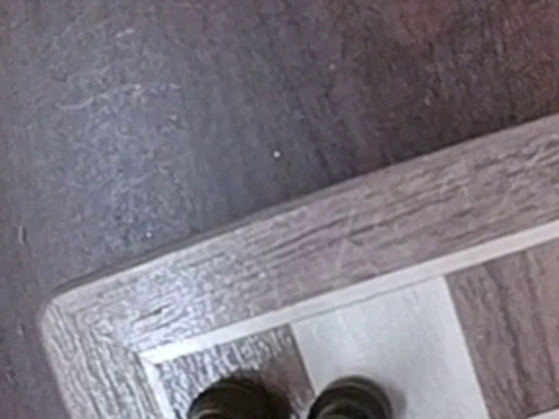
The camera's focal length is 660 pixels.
The spot at (311, 10) has a depth from the camera of 15 cm.
Straight-line distance, the spot at (160, 132) to the spot at (96, 262): 4 cm.
Along the camera's viewing axis, the spot at (96, 262) is 16 cm out.
